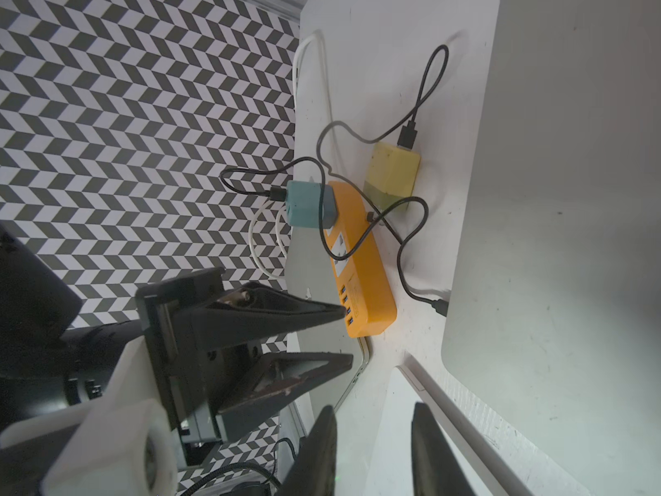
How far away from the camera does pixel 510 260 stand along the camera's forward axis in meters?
0.13

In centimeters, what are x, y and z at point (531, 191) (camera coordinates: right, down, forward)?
(9.2, -2.4, 12.2)

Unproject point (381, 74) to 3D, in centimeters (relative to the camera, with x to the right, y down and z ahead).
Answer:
(4.6, -14.3, 24.7)

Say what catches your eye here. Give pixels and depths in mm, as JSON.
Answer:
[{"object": "teal adapter", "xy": [307, 206], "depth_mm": 274}, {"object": "closed grey laptop", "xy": [586, 193], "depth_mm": 103}, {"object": "orange power strip", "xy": [360, 274], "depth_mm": 248}]

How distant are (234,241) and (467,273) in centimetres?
55.6

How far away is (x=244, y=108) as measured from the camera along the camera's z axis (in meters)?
0.58

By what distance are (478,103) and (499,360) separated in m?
0.13

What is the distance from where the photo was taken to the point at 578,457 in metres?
0.10

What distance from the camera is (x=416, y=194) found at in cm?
21.0

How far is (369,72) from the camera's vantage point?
26.5 cm

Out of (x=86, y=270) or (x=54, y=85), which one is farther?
(x=86, y=270)

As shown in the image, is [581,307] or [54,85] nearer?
[581,307]

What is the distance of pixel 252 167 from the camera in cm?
60.8

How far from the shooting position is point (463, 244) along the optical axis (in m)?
0.15

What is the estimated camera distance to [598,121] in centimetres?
9.9

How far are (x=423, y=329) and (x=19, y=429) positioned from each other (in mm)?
200

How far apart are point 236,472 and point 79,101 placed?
2.567ft

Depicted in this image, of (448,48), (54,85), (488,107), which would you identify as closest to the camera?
(488,107)
